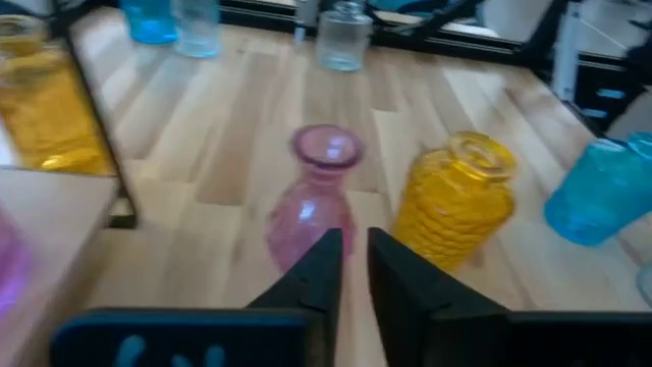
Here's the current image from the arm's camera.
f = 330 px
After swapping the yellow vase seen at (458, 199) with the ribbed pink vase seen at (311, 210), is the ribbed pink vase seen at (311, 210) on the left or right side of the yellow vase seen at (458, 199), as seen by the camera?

Right.

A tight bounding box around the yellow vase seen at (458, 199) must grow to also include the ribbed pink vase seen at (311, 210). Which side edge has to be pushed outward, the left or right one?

Left.

